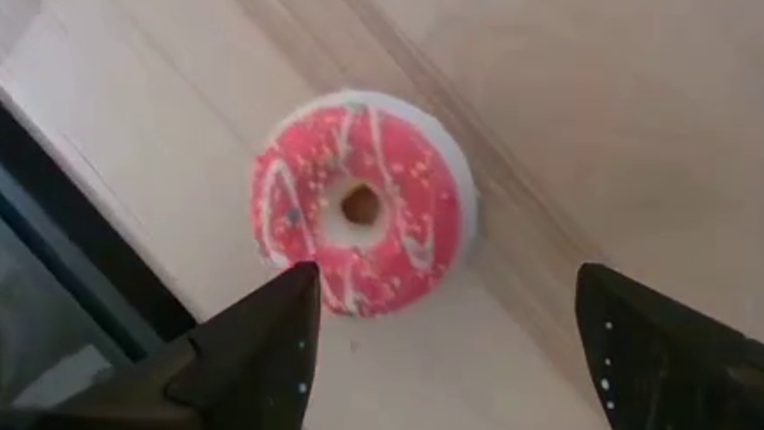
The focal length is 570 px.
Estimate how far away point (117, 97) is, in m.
0.14
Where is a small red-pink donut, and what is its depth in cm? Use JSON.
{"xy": [361, 143], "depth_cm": 10.8}
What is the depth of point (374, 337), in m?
0.14
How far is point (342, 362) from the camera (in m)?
0.14
